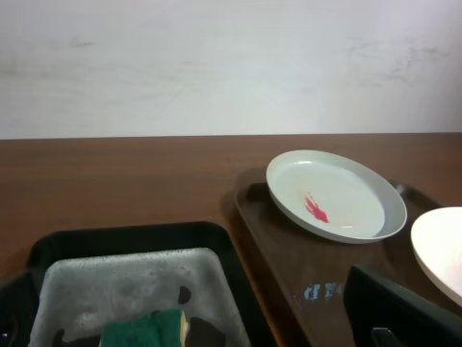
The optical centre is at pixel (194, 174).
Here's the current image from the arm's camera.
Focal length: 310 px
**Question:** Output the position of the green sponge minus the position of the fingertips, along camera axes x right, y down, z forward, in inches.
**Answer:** (-1.0, 3.2, 5.3)

